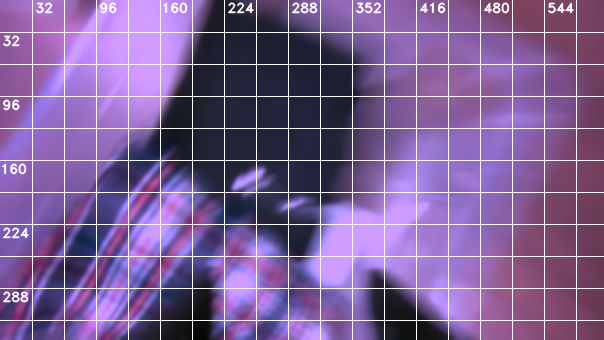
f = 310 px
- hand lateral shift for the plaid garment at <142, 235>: left: 125 millimetres
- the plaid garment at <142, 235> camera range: 241 millimetres
